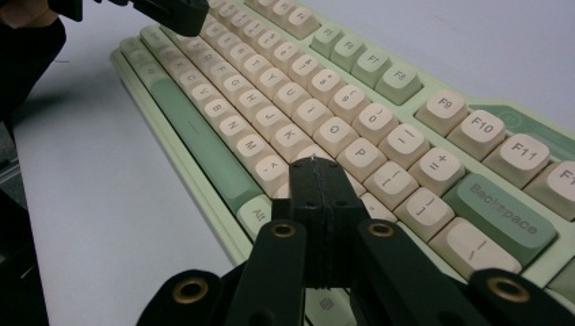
(1) How wide is the Backspace key @ 505,209, for grasping purposes (cm)? Number only.
Solution: 1.8
